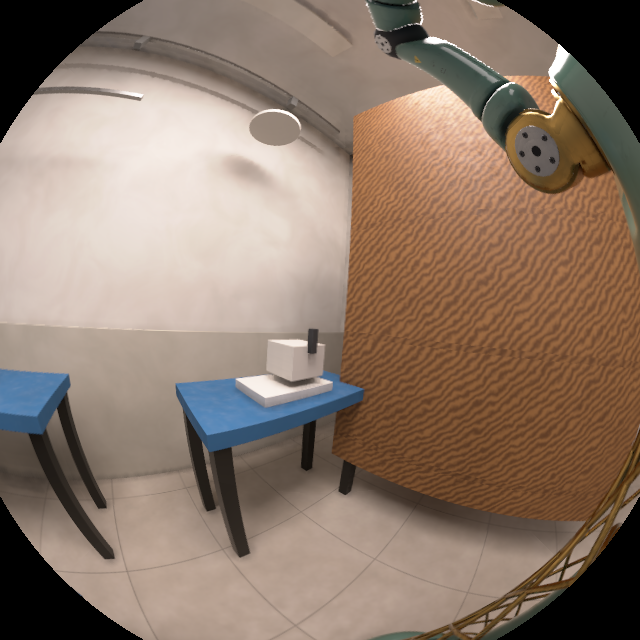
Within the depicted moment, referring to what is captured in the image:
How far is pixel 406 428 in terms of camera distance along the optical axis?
843 mm

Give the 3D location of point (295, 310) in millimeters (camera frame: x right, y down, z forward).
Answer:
(-207, -80, 1847)

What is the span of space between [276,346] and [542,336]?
105.1 centimetres

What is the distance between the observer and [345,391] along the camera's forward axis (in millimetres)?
962

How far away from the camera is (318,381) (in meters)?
0.962

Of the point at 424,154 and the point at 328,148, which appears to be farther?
the point at 328,148

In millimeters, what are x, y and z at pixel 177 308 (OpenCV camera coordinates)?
(-869, -70, 1149)

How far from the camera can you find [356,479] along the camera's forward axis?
1221 millimetres

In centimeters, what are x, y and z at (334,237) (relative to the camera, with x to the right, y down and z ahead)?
(14.9, -84.6, 214.7)

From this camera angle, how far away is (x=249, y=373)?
1.436 meters

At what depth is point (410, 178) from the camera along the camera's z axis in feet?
2.807

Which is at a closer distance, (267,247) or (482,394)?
(482,394)

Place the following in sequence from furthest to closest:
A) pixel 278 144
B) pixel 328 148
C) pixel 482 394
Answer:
1. pixel 328 148
2. pixel 278 144
3. pixel 482 394

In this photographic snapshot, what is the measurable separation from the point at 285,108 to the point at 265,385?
2.513m

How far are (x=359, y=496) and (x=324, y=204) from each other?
2.462m

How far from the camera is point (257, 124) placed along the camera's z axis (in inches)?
40.25

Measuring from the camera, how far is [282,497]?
1004 millimetres

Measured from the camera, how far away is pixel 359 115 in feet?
3.452

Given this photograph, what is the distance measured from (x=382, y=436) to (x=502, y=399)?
1.875 feet

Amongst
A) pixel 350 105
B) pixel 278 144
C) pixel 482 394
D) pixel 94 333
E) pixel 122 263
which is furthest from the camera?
pixel 350 105

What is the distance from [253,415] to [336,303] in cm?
170.8

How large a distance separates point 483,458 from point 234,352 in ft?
4.827

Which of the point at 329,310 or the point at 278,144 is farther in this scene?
the point at 329,310
